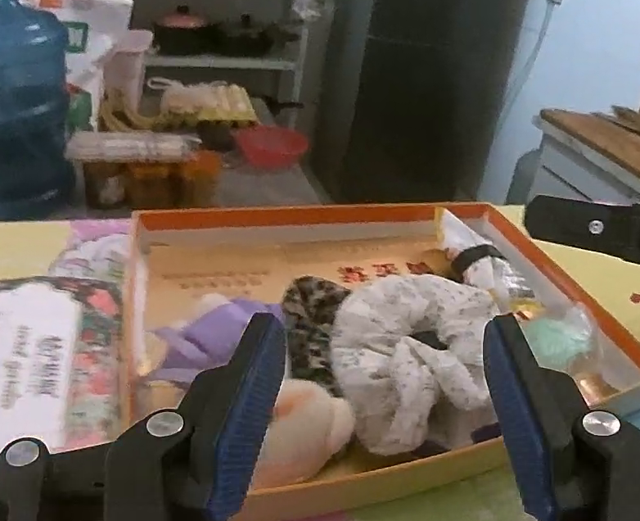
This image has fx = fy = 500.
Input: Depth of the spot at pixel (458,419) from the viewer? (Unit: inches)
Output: 9.3
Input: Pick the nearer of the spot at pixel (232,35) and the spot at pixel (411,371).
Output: spot at pixel (411,371)
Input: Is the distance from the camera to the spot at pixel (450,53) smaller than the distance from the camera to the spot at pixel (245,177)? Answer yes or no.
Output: No.
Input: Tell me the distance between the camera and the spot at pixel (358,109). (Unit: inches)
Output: 75.4
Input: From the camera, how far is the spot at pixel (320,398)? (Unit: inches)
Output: 8.2
